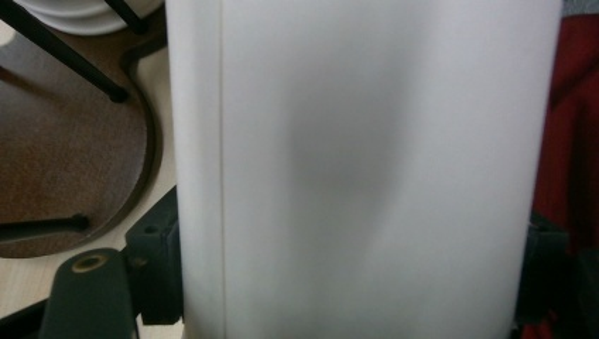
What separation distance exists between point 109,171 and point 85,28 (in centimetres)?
7.3

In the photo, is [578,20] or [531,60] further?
[578,20]

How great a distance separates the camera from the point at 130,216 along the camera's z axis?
0.514ft

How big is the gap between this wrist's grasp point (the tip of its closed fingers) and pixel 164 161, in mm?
95

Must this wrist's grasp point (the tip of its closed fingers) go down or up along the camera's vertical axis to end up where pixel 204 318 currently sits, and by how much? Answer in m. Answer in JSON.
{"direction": "down", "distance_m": 0.022}

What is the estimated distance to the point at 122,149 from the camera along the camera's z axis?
0.150 metres

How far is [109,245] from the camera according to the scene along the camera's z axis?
154 millimetres

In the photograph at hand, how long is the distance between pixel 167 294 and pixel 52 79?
147 millimetres

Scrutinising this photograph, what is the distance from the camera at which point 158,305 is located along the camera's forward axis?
0.066m

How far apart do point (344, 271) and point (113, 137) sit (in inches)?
5.58

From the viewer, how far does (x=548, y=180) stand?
0.620ft

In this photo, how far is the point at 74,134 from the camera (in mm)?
149

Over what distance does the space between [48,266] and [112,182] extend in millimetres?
53

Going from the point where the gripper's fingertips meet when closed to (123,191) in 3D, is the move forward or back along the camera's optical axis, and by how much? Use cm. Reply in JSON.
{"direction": "forward", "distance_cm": 3.4}

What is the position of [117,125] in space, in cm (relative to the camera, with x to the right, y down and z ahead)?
(-9.0, -2.2, 15.1)

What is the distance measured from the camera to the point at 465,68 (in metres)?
0.049

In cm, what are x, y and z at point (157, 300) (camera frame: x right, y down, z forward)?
(-3.1, 2.8, 6.6)

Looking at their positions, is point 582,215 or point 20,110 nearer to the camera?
point 20,110

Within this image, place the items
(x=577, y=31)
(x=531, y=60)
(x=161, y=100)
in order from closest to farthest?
(x=531, y=60), (x=161, y=100), (x=577, y=31)

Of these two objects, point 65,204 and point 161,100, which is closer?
point 65,204

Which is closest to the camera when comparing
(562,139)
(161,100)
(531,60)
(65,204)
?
(531,60)

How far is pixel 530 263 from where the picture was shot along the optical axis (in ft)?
0.207

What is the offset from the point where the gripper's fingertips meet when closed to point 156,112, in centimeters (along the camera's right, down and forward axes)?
(-8.7, -3.8, 5.1)

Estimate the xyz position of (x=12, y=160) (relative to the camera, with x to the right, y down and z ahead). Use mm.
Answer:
(-137, -5, 145)

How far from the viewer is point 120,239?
0.154 meters

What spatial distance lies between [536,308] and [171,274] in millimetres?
78
